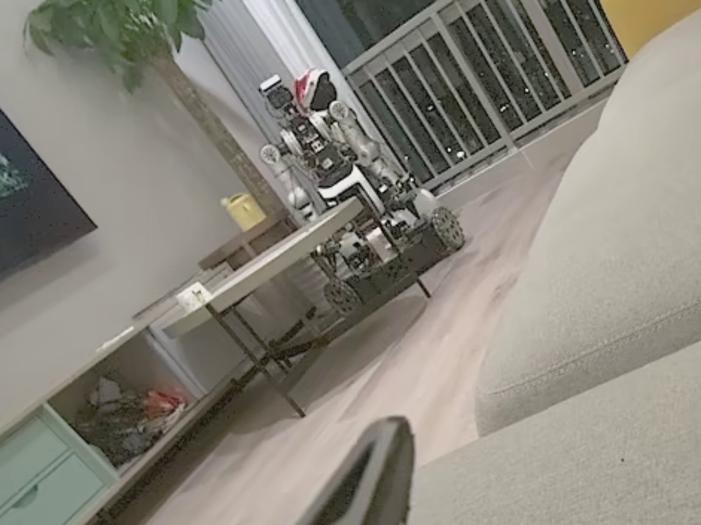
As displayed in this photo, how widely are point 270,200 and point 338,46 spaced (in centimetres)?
117.3

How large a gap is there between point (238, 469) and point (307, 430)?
259 millimetres

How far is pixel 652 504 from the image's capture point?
1.036 feet

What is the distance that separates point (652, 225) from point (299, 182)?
2686 mm

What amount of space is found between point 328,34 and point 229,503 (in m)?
3.055

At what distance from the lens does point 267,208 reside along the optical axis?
377.3cm

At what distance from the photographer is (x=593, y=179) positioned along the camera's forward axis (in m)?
1.104

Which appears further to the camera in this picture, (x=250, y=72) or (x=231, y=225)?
(x=250, y=72)

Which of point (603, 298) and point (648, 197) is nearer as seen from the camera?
point (603, 298)

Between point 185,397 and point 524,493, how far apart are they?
257.0 centimetres

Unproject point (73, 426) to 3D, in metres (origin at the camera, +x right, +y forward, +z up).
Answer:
(-0.920, 2.754, -0.569)

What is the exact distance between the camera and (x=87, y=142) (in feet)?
11.385

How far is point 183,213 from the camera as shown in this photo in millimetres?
3674

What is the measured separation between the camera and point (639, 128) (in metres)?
1.257

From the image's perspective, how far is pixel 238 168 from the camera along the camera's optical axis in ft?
12.768

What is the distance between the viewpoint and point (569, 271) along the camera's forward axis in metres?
0.792

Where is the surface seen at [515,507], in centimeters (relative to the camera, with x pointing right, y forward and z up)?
(9.1, 40.0, -14.0)

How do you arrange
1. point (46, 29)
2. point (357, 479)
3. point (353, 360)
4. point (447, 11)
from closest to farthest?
point (357, 479) → point (353, 360) → point (46, 29) → point (447, 11)

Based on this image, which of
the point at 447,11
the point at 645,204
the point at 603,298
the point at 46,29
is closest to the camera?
the point at 603,298

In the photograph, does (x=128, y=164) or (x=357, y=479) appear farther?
(x=128, y=164)

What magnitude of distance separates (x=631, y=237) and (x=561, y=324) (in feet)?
0.439

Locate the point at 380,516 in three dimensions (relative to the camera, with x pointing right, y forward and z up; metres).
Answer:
(0.003, 0.089, -0.031)

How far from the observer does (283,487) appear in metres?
1.951
